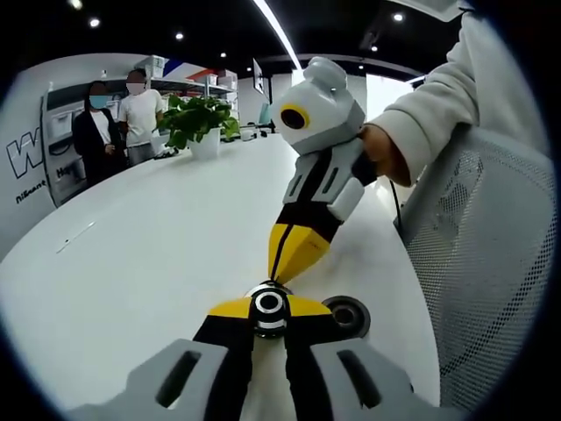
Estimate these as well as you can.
What is the true 3D distance from the wheel @ (269, 307) to the point at (397, 326)? Give it in millimeters. Reply in plain English.
The distance of the wheel @ (269, 307) from the point at (397, 326) is about 108 mm.
Next: depth of the point at (182, 94) minus depth of the wheel @ (269, 307). Give it in millimeters. Reply in plain English.
Measured from the camera, the point at (182, 94) sits behind the wheel @ (269, 307) by 2456 mm.
What's the z-distance of the point at (317, 277) from the camera? Give it in millimeters. Reply in plain English.
In camera coordinates, the point at (317, 277) has a depth of 167 mm.
The point at (397, 326) and the point at (356, 273): which of them is farther from the lens? Reply in plain English.
Between the point at (397, 326) and the point at (356, 273), the one lying at greater depth is the point at (356, 273).
Who's farther from the camera here, the point at (165, 210) or the point at (402, 157)? Reply in plain English.
When the point at (165, 210) and the point at (402, 157) are compared by camera distance, the farther is the point at (165, 210).
Estimate how far from the lens the point at (398, 110) is. Give it in millimeters. Reply in plain English.
The distance between the lens and the point at (398, 110) is 167 mm.
